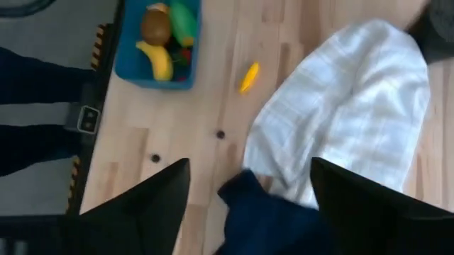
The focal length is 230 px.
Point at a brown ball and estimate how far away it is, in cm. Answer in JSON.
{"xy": [154, 25], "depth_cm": 38.2}
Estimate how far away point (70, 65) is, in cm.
132.6
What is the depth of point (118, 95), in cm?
43.3
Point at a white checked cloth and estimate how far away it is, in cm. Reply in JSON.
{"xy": [342, 113], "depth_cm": 40.8}
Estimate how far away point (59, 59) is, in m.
1.331
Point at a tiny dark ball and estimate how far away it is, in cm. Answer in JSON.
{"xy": [154, 156], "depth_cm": 41.2}
